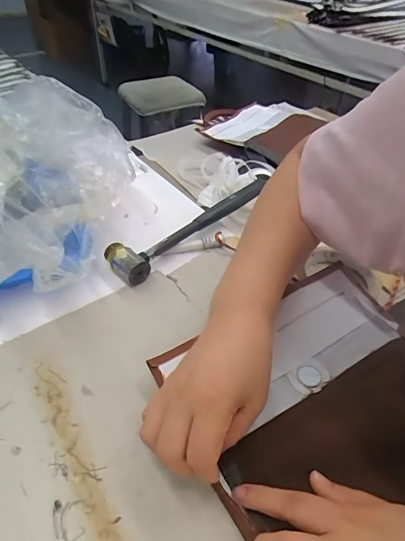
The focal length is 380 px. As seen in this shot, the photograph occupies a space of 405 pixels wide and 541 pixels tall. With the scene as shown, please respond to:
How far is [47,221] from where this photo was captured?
390 millimetres

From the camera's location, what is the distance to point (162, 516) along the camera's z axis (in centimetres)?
26.9

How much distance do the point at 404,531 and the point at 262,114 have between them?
739mm

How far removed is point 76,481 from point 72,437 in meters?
0.035

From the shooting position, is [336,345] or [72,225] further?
[72,225]

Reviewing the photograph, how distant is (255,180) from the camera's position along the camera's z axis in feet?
1.727

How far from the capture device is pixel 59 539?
0.848 ft

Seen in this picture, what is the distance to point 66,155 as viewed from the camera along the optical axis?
40.6 centimetres

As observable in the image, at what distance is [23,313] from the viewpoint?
0.391 m

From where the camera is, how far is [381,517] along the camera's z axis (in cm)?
23.4

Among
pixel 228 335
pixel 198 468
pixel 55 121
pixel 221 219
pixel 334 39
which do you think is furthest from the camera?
pixel 334 39

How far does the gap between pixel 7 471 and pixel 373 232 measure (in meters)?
0.335

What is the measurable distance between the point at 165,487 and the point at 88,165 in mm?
326

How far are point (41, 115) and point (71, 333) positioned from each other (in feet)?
0.730

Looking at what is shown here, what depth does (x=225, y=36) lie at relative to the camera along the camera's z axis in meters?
1.780

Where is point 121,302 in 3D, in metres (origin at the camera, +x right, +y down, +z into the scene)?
(-0.088, 0.035, 0.411)

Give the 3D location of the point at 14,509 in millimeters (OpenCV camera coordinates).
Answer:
(-134, 170, 272)

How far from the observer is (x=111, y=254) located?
432 millimetres

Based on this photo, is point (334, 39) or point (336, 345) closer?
point (336, 345)

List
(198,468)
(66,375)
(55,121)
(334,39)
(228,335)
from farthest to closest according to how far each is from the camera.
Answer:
(334,39)
(55,121)
(66,375)
(228,335)
(198,468)

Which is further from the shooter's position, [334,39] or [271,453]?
[334,39]

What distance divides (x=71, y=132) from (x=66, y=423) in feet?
0.959

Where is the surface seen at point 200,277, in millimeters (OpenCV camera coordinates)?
(-2, 8, 431)
